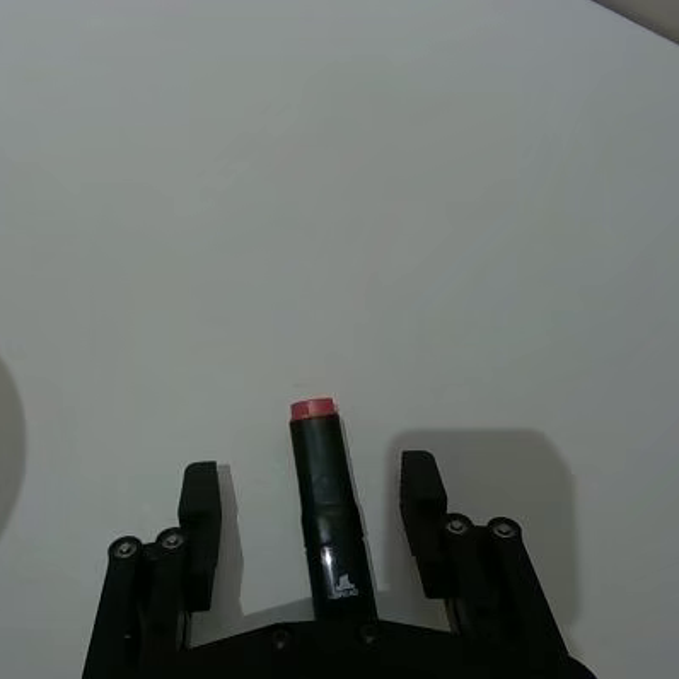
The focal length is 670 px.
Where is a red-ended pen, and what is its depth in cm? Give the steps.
Pixel: (326, 522)
Opposite edges: (301, 515), (359, 507)
Apparent size = √((359 - 301)² + (515 - 507)²) = 59 px
Physical size ≈ 1.5 cm
Depth = focal length · physical size / apparent size = 670 · 1.5 / 59 = 17.0 cm
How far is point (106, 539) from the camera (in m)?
0.178
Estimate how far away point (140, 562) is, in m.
0.144
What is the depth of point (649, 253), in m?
0.215
